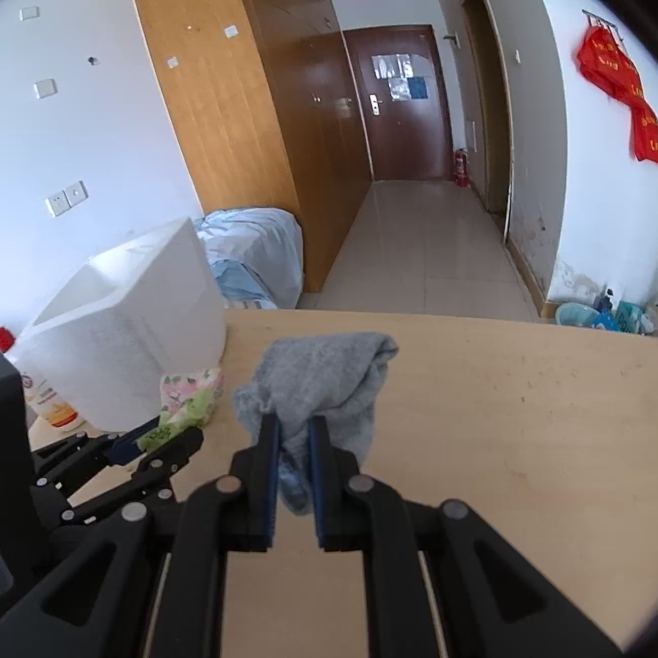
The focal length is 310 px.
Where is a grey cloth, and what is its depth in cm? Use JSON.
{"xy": [323, 375], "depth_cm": 12.8}
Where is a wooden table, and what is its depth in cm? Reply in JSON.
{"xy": [520, 415], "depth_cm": 21.7}
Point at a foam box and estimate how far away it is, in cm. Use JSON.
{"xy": [130, 334], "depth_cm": 21.1}
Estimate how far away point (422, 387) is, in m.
0.270
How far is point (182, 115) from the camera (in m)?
1.188
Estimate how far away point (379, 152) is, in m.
3.016
